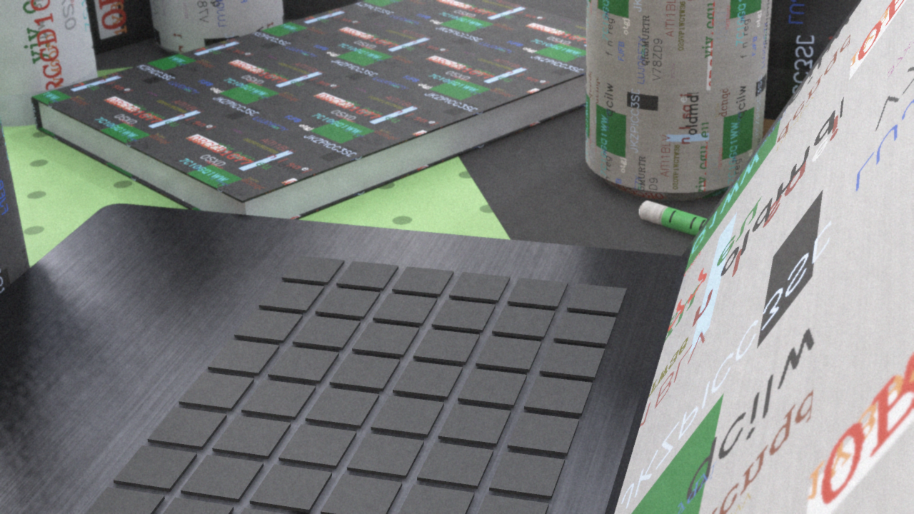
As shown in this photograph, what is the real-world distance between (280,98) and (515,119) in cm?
10.1

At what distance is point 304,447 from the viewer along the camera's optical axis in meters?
0.369

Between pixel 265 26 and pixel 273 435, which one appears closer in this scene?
pixel 273 435

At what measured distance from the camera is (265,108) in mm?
587

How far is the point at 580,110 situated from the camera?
2.028ft

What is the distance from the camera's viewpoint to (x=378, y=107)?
58.3cm

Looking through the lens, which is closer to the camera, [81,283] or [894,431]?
[894,431]

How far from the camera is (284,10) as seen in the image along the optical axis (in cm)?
75.2

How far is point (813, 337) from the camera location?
0.805 feet

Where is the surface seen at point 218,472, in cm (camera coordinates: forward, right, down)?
(36.0, -6.2, 5.6)

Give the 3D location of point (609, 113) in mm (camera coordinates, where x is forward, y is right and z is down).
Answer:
(522, 57, -54)

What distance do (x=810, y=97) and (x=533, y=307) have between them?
10.5 cm

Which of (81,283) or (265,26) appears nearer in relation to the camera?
(81,283)

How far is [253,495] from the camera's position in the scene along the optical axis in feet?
1.156

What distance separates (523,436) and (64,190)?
26.7cm

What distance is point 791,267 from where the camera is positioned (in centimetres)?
29.4
